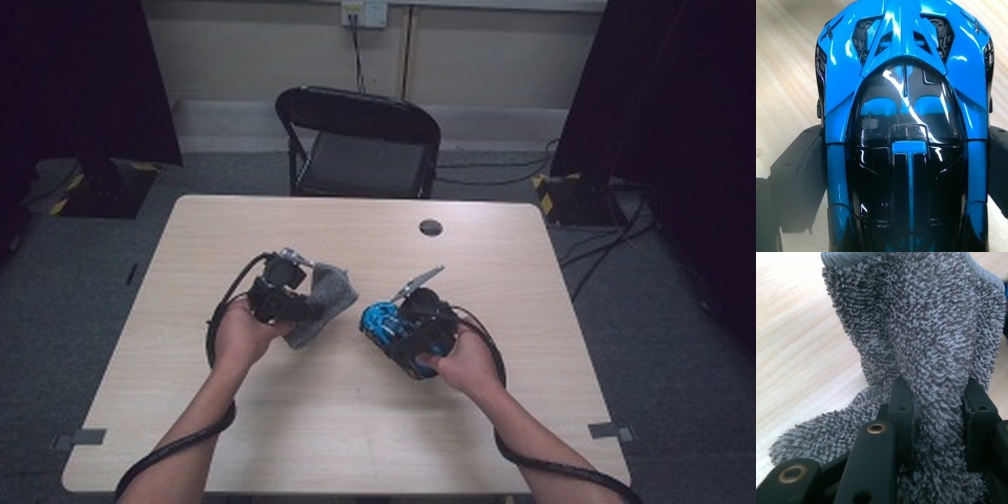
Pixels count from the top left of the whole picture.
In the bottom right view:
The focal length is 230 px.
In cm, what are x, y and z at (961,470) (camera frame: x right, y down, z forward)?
(2.8, 3.3, 7.8)

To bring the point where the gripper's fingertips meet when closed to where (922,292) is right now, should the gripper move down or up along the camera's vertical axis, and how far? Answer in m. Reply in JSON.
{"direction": "up", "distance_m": 0.041}

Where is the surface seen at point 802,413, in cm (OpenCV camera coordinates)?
(-6.0, 2.7, 18.5)

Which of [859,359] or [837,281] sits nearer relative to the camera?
[837,281]

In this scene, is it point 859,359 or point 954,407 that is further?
point 859,359

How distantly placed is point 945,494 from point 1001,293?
3.40 inches

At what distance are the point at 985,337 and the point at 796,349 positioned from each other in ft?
0.516

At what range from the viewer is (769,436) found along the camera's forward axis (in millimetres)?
180

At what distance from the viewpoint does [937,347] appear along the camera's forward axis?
0.278 feet

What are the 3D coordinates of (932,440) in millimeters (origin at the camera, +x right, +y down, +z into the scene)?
(19, 23, 82)

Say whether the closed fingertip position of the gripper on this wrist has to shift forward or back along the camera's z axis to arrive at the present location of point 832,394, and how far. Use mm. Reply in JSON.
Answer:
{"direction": "forward", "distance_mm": 79}

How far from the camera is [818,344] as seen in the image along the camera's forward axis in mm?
205

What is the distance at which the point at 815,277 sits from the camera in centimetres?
22.7

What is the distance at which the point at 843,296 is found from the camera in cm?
9.9

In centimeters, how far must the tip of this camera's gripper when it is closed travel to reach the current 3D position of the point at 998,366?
11.9

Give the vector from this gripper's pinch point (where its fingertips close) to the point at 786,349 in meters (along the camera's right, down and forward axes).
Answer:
(-0.103, -0.032, 0.092)

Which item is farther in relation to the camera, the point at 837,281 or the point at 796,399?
the point at 796,399

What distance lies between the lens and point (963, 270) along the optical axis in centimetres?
8.6

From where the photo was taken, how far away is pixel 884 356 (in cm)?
11.7

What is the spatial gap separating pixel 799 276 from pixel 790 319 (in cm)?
4.8

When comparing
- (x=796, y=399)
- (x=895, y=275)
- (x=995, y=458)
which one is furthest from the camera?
(x=796, y=399)

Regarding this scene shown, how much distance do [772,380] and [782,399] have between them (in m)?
0.018

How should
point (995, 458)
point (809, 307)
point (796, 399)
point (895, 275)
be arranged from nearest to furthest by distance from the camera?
point (995, 458), point (895, 275), point (796, 399), point (809, 307)

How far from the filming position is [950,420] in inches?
3.18

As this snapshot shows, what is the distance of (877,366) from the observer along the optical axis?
0.124 meters
